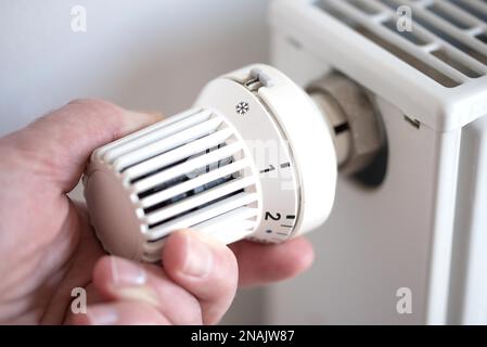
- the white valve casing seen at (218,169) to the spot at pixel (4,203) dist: 6.5 cm.
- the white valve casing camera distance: 35.7 cm.
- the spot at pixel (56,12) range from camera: 39.2 cm.
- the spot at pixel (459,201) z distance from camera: 39.5 cm.
